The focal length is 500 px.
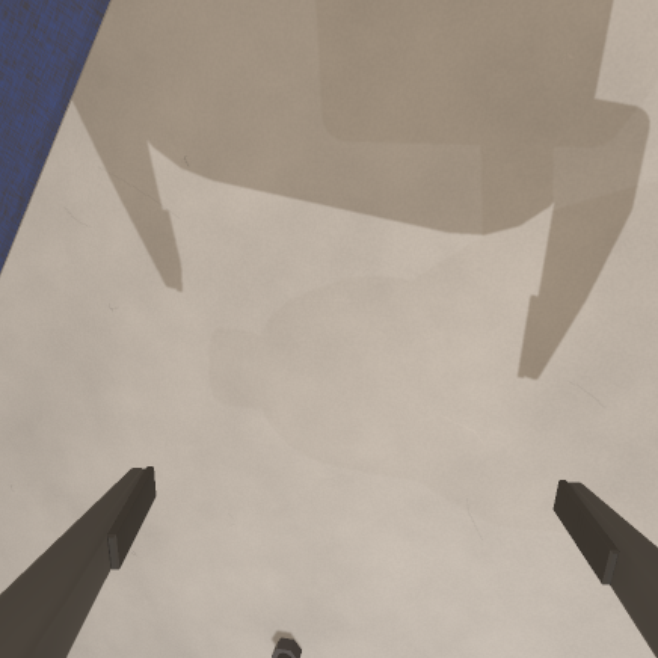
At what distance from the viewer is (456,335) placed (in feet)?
0.479

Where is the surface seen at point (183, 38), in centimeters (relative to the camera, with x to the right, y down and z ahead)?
(-4.1, -8.2, 13.7)

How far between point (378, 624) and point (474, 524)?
57mm

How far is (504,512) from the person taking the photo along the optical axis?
0.524ft

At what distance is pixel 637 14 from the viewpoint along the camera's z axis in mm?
114

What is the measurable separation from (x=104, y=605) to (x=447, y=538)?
0.497ft

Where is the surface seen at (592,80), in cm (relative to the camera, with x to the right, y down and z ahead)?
(6.4, -6.0, 12.0)

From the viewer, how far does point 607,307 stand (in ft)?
0.442

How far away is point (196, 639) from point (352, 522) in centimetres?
9.4

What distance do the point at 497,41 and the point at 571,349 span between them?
0.083 metres

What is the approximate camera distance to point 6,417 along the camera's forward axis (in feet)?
0.640

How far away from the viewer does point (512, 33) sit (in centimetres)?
12.0

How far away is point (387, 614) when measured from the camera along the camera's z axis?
7.18 inches

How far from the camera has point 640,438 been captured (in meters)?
0.143
